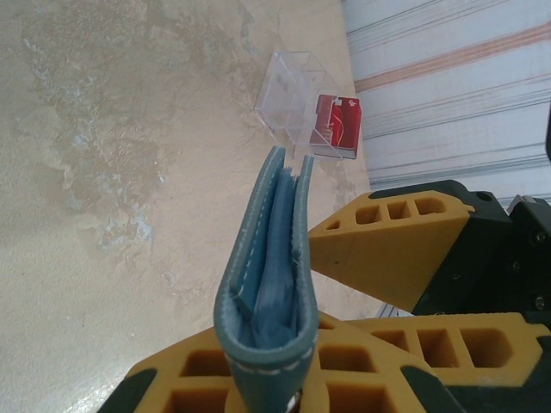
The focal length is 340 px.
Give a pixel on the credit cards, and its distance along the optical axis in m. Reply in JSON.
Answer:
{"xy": [337, 126], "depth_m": 0.426}

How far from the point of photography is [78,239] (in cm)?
20.5

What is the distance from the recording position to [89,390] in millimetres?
201

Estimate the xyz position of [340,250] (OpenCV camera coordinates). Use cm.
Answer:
(2.7, 1.9, 13.4)

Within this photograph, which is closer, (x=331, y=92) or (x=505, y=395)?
(x=505, y=395)

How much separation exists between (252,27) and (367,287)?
13.94 inches

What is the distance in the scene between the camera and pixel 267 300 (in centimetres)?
6.1

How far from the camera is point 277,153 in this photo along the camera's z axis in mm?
95

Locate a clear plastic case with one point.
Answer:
(288,95)

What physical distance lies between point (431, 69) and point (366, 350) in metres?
0.744

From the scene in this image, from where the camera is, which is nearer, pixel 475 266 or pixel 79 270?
pixel 475 266

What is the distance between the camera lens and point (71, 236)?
0.201m

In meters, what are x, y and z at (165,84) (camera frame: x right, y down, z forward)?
(-0.087, -0.098, 0.274)

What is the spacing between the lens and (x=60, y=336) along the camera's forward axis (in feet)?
0.625

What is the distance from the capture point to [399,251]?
13.3 centimetres

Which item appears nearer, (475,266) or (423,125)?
(475,266)

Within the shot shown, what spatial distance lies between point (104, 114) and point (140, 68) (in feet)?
0.175

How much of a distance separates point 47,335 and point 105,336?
0.115ft

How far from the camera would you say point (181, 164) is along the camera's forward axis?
11.03 inches
